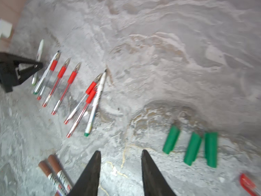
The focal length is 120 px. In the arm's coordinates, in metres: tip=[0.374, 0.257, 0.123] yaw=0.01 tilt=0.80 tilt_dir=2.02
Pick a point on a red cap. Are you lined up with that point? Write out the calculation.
Red cap: pixel (247, 183)
Where the gripper would land if it went straight down: (149, 139)
Offset right in the image ≈ 0.116 m
Offset up in the image ≈ -0.039 m
Image right, in the arm's axes = (cos(yaw), sin(yaw)) = (cos(0.01), sin(0.01)) = (1.000, 0.010)
Image up, in the arm's axes = (-sin(yaw), cos(yaw)) = (-0.010, 1.000)
Move = offset right × image right + offset up × image up = 0.116 × (1.000, 0.010) + (-0.039) × (-0.010, 1.000) = (0.116, -0.038) m
New position = tip + move = (0.374, 0.257) + (0.116, -0.038) = (0.490, 0.219) m
Length of the move = √(0.116² + (-0.038)²) = 0.122 m
Lined up (within 0.02 m)? 0.122 ≥ 0.02, so no
